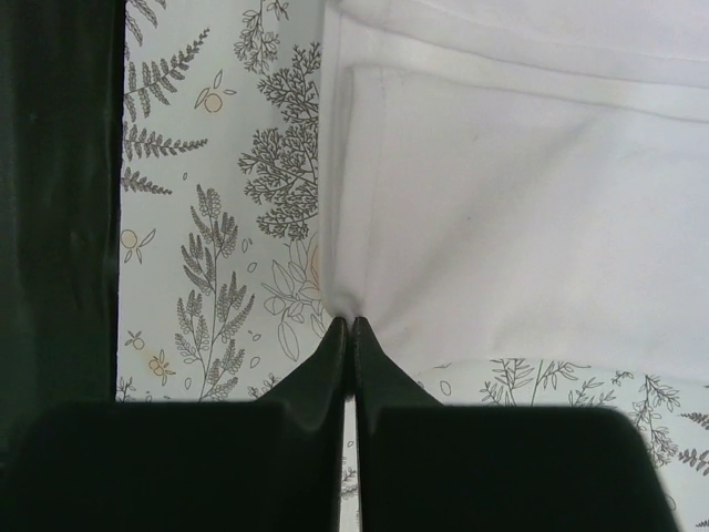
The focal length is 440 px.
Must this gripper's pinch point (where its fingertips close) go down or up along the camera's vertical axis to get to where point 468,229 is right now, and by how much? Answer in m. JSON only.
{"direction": "up", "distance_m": 0.037}

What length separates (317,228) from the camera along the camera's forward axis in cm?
19.3

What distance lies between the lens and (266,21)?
17.2 cm

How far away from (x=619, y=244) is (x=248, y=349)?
0.174m

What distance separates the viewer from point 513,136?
6.88 inches

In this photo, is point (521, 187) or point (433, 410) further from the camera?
point (521, 187)

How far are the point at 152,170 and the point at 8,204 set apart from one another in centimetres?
7.1

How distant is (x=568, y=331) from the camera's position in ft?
0.646

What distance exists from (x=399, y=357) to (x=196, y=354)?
0.098m

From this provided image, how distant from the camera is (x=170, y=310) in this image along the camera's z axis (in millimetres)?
207

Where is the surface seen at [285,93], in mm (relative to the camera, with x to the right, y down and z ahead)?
(-29, -73, 179)

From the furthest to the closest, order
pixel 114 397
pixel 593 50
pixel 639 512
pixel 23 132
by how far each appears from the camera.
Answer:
pixel 114 397 → pixel 23 132 → pixel 593 50 → pixel 639 512

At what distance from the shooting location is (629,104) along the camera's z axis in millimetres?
169

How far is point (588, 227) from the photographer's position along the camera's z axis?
183 mm

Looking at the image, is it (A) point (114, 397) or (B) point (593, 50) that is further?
(A) point (114, 397)

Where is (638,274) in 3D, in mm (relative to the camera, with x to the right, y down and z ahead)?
(123, 1, 187)

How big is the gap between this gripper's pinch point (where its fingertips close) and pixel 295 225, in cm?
6.4

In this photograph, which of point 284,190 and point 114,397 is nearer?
point 284,190

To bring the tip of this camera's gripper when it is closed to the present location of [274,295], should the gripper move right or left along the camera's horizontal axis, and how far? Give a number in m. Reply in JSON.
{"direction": "left", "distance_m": 0.036}

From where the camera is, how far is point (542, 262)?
188mm

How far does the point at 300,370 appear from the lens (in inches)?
3.82

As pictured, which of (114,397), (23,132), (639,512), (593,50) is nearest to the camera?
(639,512)

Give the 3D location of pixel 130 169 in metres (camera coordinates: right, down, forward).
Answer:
(-0.099, -0.045, 0.190)

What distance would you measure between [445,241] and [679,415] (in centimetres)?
14.4

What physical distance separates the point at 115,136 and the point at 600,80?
7.91 inches

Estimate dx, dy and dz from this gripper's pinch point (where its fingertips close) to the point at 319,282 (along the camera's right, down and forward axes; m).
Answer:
(-0.015, -0.014, 0.049)

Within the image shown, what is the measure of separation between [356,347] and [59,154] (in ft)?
0.548
